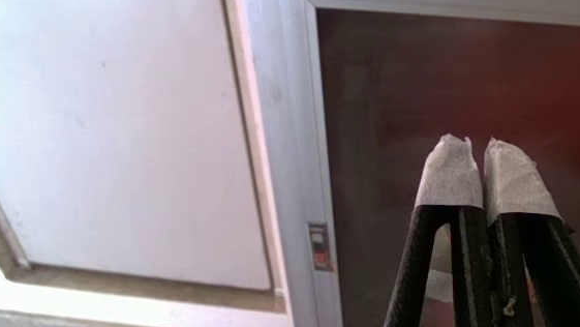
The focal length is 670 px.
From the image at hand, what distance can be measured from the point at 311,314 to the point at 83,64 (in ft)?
1.69

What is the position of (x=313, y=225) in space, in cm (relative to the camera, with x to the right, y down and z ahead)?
(3.3, 7.9, 87.0)

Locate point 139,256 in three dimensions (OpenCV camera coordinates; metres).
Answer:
(-0.283, 0.180, 1.366)

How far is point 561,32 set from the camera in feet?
2.01

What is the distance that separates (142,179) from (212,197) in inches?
4.90

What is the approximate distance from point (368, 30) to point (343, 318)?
0.46 metres

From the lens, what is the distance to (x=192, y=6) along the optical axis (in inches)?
38.80

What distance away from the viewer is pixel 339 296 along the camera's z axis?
0.95 m

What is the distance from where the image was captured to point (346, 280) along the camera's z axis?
92.5 cm

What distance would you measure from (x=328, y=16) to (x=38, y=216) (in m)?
0.89

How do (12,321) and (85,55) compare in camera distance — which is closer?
(85,55)

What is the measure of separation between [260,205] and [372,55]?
544 mm

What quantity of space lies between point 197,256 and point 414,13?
797 mm

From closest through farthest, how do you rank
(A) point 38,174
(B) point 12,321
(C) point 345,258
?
(C) point 345,258 → (A) point 38,174 → (B) point 12,321

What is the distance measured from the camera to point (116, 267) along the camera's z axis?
4.624 feet

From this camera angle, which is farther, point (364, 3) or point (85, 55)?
point (85, 55)

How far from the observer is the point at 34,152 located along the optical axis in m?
1.26

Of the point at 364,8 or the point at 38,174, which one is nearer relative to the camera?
the point at 364,8

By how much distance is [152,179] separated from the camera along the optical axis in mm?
1221

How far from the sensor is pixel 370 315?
3.156ft

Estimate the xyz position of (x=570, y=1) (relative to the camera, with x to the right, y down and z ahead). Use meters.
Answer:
(0.259, -0.152, 0.592)

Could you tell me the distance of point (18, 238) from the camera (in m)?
1.43

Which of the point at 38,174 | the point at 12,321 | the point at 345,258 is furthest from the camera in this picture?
the point at 12,321
